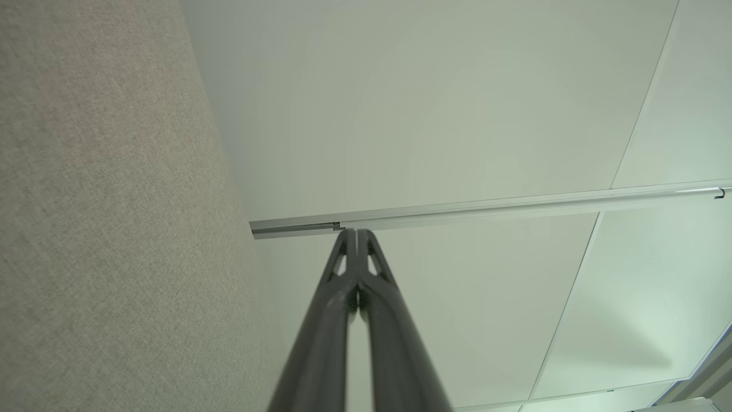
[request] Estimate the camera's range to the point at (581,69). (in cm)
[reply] It's roughly 50.4 centimetres from the lens.
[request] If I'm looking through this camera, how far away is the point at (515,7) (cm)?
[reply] I'd estimate 45.9 centimetres.
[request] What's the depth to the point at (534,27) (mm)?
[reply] 468 millimetres or so.
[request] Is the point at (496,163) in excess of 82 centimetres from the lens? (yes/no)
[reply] No
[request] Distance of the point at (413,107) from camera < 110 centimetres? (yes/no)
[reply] Yes
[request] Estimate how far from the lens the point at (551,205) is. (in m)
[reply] 0.636 metres.
